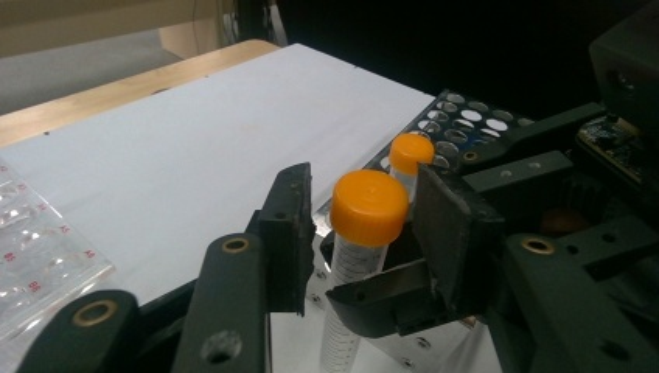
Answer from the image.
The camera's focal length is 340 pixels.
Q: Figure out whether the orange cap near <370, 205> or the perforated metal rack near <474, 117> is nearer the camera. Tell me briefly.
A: I'd say the orange cap.
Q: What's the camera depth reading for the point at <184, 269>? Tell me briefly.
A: 0.25 m from the camera.
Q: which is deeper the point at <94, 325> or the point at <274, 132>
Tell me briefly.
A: The point at <274, 132> lies farther out.
